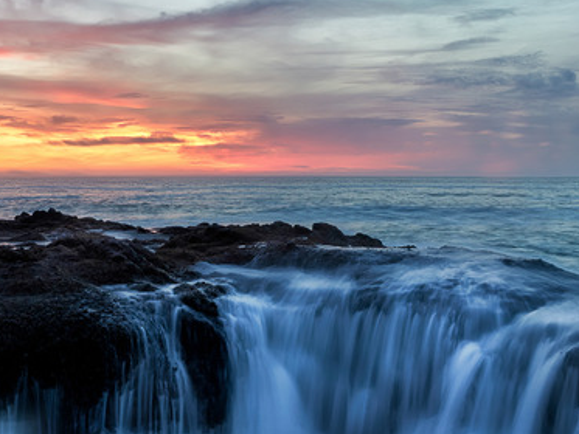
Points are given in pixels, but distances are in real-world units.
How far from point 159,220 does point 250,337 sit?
26443mm

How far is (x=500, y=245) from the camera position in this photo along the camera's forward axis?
81.2ft

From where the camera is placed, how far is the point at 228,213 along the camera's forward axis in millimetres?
40739

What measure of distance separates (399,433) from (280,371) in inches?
75.5

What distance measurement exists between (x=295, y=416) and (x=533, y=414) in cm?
311

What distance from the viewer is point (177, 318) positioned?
8954 mm

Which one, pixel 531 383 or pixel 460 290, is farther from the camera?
pixel 460 290

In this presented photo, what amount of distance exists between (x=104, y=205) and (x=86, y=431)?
1611 inches

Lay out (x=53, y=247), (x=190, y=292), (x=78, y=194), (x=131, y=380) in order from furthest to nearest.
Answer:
(x=78, y=194), (x=53, y=247), (x=190, y=292), (x=131, y=380)

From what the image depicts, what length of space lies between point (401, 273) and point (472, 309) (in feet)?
5.15

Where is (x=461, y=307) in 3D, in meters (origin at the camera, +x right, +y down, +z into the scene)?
(2.65, 1.47, 10.38)

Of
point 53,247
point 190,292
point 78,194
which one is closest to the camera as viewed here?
point 190,292

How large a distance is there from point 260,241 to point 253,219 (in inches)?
779

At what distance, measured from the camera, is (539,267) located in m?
12.6

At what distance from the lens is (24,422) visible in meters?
7.45

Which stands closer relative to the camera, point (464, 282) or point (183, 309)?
point (183, 309)

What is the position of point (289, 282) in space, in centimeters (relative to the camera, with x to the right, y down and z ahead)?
(-3, 122, 1148)

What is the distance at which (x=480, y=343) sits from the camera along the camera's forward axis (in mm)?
9814

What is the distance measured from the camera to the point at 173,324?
29.1ft

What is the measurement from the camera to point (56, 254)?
11.7 meters

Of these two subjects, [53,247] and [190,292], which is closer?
[190,292]

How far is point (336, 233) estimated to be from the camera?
1662cm

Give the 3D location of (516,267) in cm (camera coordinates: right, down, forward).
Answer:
(408, 99, 1242)
